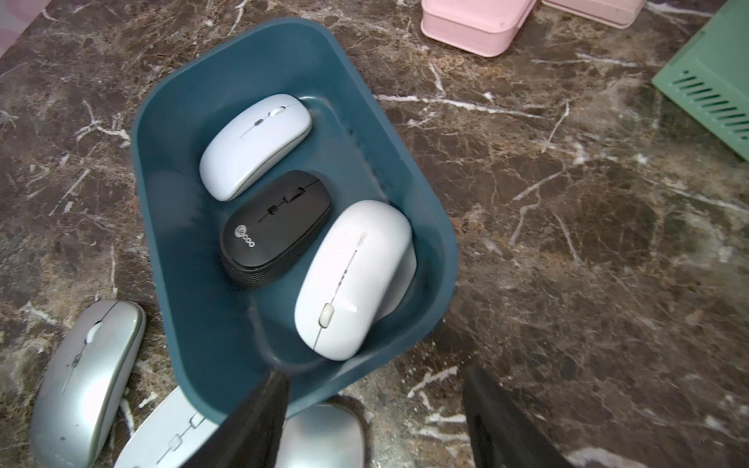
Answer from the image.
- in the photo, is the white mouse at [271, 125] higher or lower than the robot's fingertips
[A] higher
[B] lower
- A
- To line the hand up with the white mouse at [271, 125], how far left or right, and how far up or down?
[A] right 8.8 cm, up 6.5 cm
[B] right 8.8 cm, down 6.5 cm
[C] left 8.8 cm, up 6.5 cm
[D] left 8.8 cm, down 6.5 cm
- C
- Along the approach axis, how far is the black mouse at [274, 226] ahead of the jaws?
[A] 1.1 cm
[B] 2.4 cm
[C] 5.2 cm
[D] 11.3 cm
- D
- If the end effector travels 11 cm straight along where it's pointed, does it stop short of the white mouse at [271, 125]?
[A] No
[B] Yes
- B
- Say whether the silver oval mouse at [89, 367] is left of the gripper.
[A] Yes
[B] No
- A
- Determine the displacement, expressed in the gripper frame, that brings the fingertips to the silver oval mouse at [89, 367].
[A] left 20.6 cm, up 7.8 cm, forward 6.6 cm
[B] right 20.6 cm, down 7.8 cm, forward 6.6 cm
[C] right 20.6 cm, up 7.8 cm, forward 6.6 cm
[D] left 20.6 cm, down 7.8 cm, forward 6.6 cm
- D
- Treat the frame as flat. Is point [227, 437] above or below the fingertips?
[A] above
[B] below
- B
